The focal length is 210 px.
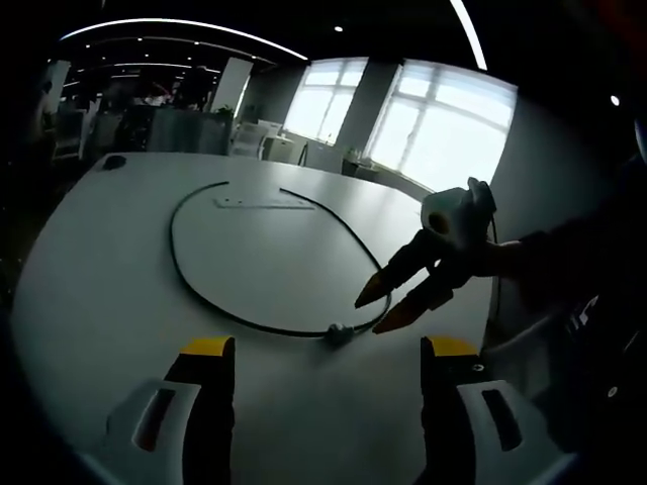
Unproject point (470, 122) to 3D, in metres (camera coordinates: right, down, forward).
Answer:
(1.667, -1.408, 1.769)

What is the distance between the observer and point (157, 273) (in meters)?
0.22

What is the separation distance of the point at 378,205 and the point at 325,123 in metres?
3.19

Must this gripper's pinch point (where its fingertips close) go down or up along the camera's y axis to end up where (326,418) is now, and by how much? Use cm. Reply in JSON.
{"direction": "down", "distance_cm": 10.7}

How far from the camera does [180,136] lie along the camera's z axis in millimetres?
742

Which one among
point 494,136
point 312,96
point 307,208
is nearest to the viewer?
point 307,208

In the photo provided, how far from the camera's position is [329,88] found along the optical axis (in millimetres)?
3314

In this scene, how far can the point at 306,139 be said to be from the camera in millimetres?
3753

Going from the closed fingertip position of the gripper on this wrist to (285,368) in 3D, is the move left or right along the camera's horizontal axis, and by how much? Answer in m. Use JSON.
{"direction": "left", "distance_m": 0.046}

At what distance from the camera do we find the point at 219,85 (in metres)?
4.13

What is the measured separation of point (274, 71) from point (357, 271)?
6.42m

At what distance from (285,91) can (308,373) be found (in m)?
5.55

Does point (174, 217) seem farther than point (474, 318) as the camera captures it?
No

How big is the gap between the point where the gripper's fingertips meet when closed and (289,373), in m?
0.11

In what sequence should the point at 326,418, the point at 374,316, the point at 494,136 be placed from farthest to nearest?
the point at 494,136 → the point at 374,316 → the point at 326,418

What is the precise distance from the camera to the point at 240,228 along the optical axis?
392mm

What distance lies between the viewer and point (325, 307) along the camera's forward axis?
0.966 ft

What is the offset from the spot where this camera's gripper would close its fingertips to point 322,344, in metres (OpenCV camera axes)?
(-0.008, 0.061, 0.121)

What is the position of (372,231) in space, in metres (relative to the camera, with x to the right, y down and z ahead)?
(0.139, -0.037, 0.643)

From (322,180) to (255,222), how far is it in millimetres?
723

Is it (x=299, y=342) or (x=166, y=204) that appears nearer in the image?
(x=299, y=342)

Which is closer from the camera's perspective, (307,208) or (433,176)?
(307,208)

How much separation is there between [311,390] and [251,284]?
164 mm

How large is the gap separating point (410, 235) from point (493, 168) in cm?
190.3

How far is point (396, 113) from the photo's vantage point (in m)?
2.48

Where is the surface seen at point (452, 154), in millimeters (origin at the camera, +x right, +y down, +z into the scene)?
(1460, -1047, 2024)

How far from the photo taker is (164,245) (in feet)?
0.87
